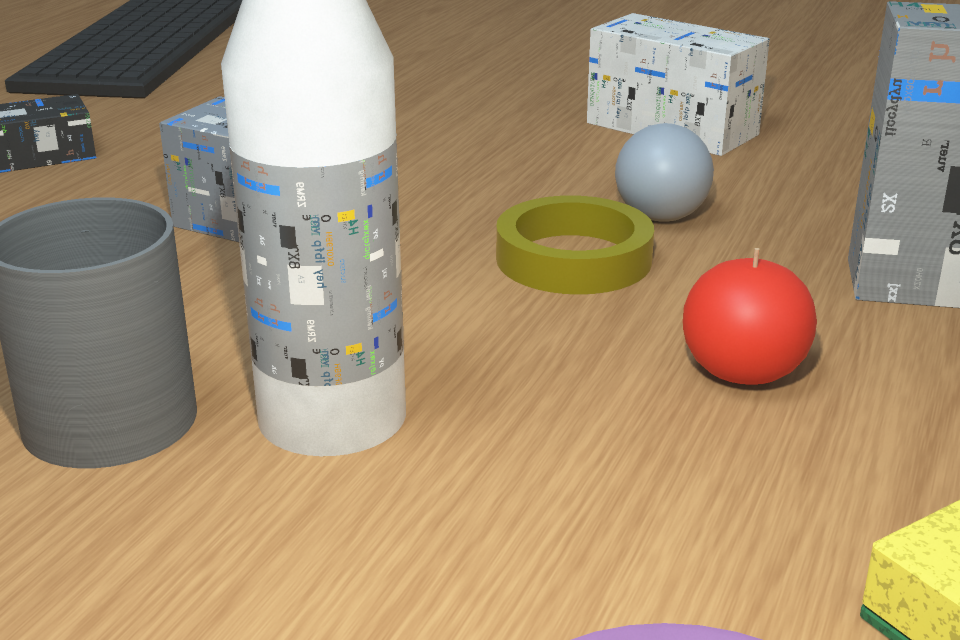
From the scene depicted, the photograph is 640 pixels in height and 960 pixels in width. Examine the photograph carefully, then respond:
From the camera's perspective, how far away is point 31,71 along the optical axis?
3.644 ft

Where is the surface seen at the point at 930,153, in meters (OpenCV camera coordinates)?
(0.255, -0.094, 0.697)

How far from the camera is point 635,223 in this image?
2.592 ft

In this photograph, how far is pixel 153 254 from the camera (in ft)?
1.859

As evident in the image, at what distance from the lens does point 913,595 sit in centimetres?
47.0

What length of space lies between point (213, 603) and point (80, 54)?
0.793 meters

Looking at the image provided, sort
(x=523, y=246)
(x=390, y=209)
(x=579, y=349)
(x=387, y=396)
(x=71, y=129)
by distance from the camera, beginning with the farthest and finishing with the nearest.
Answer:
(x=71, y=129), (x=523, y=246), (x=579, y=349), (x=387, y=396), (x=390, y=209)

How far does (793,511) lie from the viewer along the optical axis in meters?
0.562

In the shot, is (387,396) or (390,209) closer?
(390,209)

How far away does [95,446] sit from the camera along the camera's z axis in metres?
0.587

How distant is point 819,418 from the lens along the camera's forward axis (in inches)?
24.82

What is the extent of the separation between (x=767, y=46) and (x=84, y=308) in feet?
2.027

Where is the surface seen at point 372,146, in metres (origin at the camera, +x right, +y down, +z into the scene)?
(-0.047, -0.076, 0.541)

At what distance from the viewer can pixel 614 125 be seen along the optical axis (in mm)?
1017

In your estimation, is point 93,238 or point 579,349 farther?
point 579,349

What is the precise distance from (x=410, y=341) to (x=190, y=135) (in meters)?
0.223

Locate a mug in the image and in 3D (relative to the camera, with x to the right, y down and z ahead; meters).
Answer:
[95,331], at (-0.175, 0.005, 0.560)

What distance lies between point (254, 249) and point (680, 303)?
29.0 cm
